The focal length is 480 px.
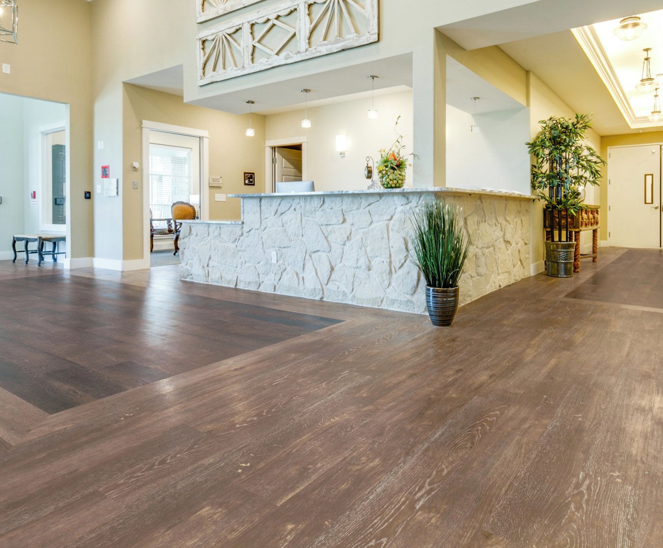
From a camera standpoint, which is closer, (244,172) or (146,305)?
(146,305)

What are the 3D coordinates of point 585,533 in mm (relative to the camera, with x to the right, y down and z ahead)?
(599, 611, 1123)

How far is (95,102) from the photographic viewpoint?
273 inches

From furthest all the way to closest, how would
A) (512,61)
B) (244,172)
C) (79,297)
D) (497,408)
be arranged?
(244,172) > (512,61) > (79,297) > (497,408)

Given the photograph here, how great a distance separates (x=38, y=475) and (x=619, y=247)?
1162cm

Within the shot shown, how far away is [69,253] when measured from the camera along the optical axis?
6.91 metres

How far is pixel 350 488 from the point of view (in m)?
1.31

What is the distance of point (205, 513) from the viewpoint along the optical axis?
1.20 meters

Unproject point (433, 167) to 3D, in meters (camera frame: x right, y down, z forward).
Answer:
(0.79, -0.83, 3.72)

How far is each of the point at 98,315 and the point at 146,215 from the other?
11.7 feet

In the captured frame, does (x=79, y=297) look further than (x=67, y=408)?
Yes

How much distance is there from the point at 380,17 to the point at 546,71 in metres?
3.00

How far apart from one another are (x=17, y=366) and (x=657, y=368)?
125 inches

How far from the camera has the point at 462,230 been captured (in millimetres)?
3934

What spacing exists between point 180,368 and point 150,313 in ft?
4.88

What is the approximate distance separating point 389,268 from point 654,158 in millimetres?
9081

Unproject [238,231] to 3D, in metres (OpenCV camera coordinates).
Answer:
(-0.97, -0.44, 4.98)

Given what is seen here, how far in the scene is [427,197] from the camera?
11.8 feet

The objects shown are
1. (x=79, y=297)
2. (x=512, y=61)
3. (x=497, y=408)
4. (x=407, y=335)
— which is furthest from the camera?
(x=512, y=61)

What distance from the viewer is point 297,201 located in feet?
14.6

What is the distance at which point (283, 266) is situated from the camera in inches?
181

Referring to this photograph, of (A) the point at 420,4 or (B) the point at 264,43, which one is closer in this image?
(A) the point at 420,4

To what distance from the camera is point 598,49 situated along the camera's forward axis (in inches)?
220
